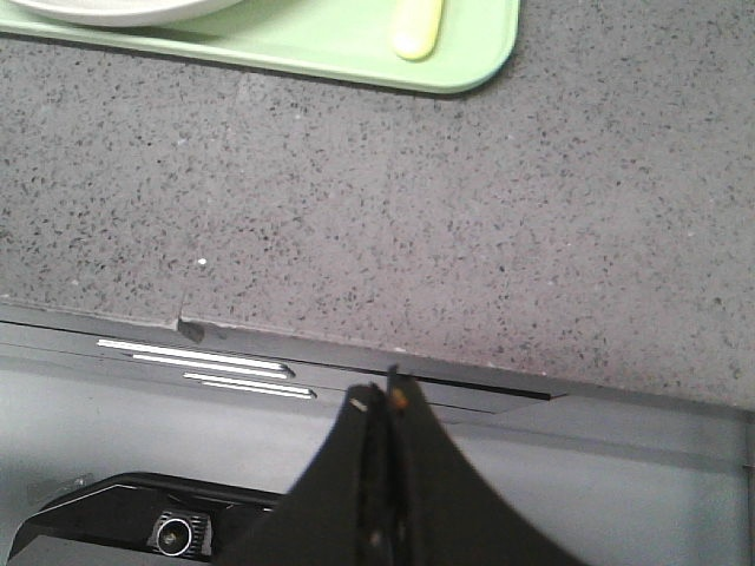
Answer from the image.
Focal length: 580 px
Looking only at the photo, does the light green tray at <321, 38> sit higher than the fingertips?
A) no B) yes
B) yes
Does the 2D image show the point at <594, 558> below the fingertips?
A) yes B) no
A) yes
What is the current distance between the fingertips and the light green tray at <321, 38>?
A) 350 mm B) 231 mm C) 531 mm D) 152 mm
B) 231 mm
